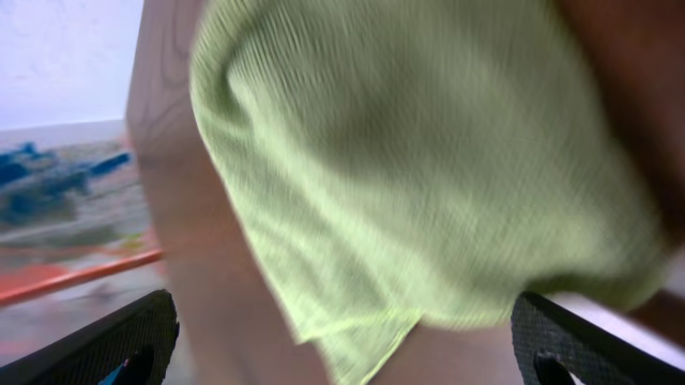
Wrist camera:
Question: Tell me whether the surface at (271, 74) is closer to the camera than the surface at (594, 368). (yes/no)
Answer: no

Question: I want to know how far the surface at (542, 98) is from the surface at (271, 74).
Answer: 8.4 centimetres

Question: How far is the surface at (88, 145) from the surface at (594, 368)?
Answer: 120.5 centimetres

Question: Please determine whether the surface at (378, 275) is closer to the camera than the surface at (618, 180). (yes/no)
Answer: no

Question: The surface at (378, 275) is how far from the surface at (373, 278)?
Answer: 0.8 centimetres

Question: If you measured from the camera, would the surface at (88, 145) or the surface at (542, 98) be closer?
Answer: the surface at (542, 98)

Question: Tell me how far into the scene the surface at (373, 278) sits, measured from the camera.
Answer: 15.9 centimetres

